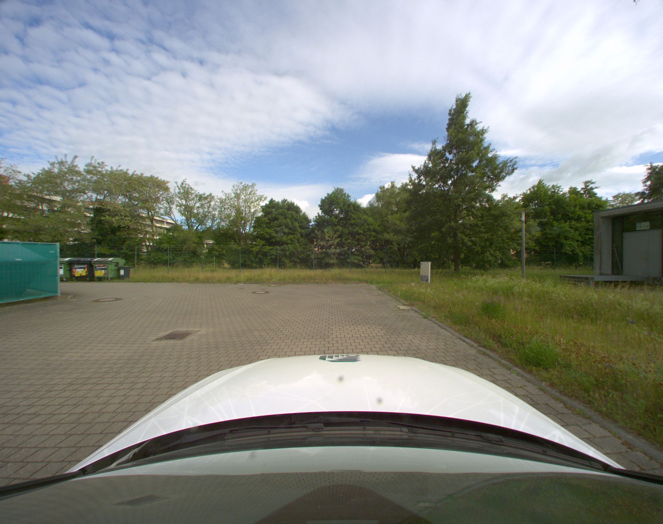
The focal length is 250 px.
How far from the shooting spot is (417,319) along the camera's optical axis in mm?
6092

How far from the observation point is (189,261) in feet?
107

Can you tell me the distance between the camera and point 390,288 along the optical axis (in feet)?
35.9

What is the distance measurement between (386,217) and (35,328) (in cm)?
3213

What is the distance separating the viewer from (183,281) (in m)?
15.3

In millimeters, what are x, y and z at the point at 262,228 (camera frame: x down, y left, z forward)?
(-4149, 9714, 32572)

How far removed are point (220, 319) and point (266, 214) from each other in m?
28.8

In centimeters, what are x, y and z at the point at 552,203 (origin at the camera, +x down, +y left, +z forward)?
(-791, -3056, 3506)

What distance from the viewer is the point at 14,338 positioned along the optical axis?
5004 mm

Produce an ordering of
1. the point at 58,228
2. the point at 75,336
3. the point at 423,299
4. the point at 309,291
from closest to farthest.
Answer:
1. the point at 75,336
2. the point at 423,299
3. the point at 309,291
4. the point at 58,228

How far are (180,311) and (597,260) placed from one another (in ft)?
76.9

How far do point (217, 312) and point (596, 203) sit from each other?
46.4 metres

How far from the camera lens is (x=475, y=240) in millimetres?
15636

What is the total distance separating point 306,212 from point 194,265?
1701 centimetres

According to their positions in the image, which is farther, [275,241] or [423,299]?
[275,241]

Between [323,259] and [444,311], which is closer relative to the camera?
[444,311]

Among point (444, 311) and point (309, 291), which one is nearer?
point (444, 311)

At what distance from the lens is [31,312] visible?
23.9 ft

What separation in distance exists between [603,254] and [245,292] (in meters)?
21.9

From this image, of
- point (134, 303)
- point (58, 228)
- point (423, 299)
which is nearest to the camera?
point (423, 299)

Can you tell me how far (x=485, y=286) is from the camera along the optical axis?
381 inches

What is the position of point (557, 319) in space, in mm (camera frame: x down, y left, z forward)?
(1328, -5068, 5688)

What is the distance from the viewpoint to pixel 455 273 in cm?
1710
